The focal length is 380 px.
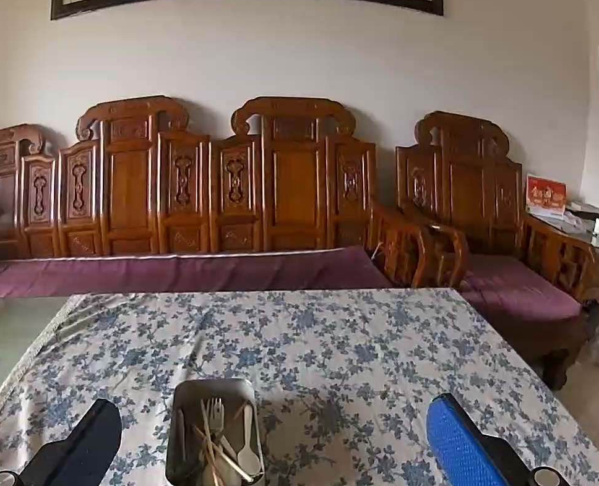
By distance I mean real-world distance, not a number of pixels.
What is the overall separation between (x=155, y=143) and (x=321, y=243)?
0.826 meters

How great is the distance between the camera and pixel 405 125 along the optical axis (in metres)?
1.645

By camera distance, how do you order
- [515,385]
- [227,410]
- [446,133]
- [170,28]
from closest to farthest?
1. [227,410]
2. [515,385]
3. [170,28]
4. [446,133]

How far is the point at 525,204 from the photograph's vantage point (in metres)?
1.717

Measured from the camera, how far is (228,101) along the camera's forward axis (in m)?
1.539

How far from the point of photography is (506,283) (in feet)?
4.303

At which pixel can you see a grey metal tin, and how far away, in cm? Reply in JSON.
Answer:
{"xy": [215, 447], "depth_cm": 45.1}

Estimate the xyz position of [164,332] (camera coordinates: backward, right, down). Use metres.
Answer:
(-0.761, -0.288, 0.187)

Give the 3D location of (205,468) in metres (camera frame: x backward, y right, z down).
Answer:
(-0.418, -0.120, 0.289)

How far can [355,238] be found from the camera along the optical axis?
1.632 m

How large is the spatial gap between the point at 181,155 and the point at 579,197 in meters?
2.179

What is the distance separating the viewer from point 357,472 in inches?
17.53

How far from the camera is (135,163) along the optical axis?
58.90 inches

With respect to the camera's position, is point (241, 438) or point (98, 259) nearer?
point (241, 438)

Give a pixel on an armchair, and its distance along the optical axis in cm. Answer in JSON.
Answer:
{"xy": [492, 268], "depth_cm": 146.5}

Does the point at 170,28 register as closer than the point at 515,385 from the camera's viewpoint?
No

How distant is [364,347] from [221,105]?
1.223 metres

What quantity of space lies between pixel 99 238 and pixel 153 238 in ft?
0.829

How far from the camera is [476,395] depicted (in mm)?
602
